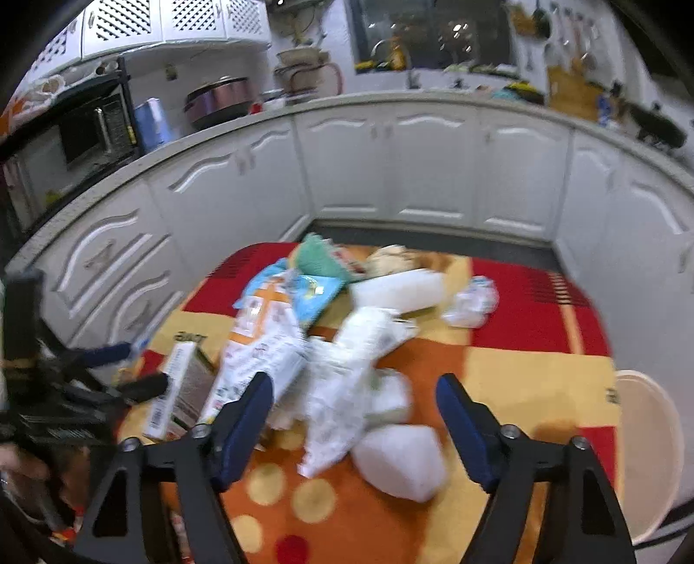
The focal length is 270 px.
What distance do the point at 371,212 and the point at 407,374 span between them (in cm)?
132.1

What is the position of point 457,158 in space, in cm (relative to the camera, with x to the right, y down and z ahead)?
(50.2, -70.0, 104.3)

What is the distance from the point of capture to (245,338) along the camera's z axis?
0.21 meters

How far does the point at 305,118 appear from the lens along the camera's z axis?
3.647ft

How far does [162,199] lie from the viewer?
0.60 m

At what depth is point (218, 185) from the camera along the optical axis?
2.658 feet

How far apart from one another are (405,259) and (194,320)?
29.6 centimetres

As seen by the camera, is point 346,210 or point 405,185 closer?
point 405,185

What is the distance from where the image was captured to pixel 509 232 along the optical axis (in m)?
1.20

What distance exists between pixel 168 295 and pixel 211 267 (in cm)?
21.0

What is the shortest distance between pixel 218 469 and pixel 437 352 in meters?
0.22

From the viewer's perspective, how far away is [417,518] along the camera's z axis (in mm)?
143

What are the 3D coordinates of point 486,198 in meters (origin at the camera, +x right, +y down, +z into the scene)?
(0.678, -0.541, 1.132)

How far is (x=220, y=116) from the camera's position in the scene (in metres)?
0.86

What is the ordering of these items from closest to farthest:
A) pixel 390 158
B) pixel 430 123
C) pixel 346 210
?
pixel 430 123
pixel 390 158
pixel 346 210

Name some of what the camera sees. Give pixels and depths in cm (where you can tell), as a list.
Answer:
- crumpled white wrapper (343, 391): 15.8 cm
- cream bin (646, 456)

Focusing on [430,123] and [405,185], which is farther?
[405,185]

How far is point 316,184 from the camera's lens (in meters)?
1.39
